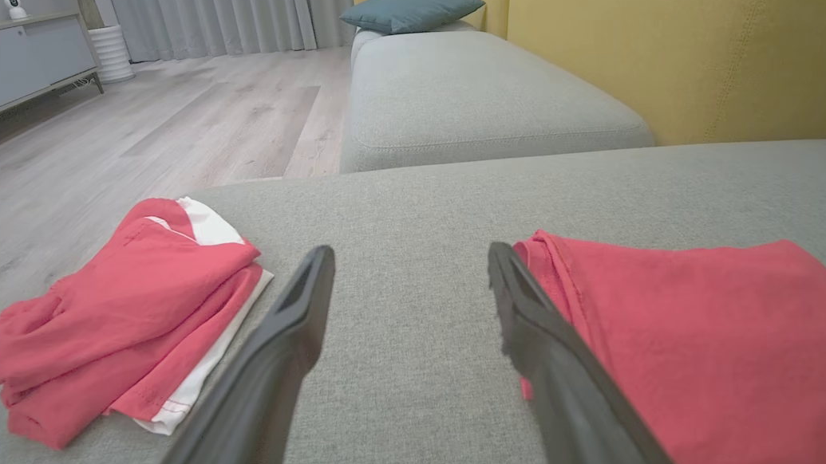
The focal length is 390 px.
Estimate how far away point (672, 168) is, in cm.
42.7
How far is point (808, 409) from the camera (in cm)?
17.8
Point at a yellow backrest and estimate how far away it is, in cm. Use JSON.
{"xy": [726, 18], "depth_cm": 56.5}
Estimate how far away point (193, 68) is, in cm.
305.4
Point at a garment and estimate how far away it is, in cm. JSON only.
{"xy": [109, 345], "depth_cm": 22.9}
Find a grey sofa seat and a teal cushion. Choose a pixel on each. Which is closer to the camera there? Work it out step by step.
Grey sofa seat: at (414, 418), depth ≈ 21.3 cm
Teal cushion: at (411, 10), depth ≈ 158.2 cm
Compare the depths: 21.3 < 158.2
Answer: grey sofa seat
